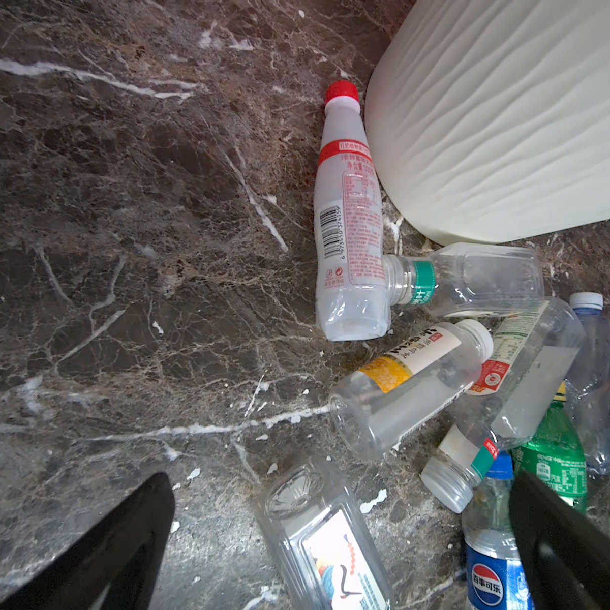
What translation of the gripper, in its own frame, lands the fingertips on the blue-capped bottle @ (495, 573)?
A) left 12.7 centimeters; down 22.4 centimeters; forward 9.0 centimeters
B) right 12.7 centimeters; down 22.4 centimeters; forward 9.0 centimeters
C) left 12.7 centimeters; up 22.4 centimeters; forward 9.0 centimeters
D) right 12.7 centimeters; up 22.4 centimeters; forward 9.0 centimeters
B

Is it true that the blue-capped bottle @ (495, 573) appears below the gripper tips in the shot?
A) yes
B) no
A

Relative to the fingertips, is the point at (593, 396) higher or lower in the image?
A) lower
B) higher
B

